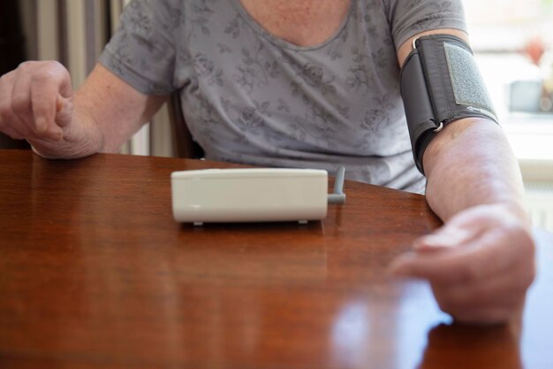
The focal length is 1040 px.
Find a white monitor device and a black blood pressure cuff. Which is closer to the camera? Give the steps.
White monitor device: pixel (249, 195), depth ~ 91.0 cm
Black blood pressure cuff: pixel (441, 89), depth ~ 111.6 cm
Compare the depths: 91.0 < 111.6
Closer to the camera: white monitor device
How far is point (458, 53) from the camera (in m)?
1.170
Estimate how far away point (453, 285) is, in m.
0.721
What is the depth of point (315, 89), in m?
1.413
